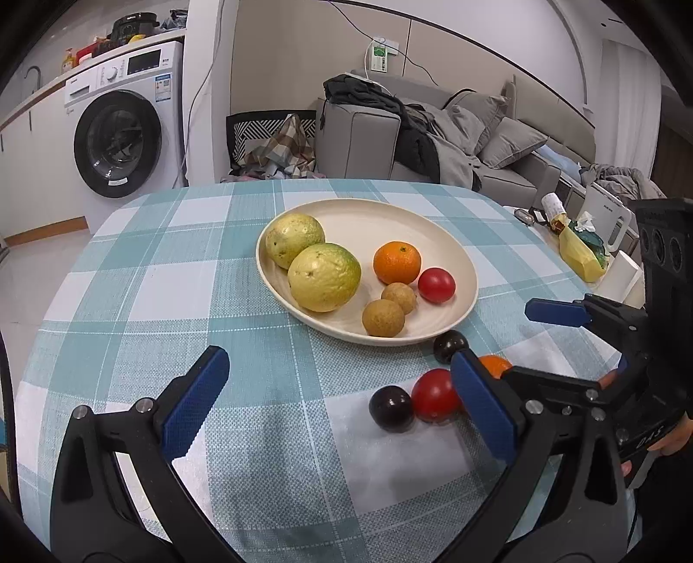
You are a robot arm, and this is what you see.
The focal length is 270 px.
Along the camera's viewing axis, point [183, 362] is 15 centimeters out.
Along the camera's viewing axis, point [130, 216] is 28 centimeters out.
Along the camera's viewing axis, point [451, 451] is 12 centimeters out.
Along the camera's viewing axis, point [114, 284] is 19 centimeters out.
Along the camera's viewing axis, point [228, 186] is 37 centimeters out.
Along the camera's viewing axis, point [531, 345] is 19 centimeters out.
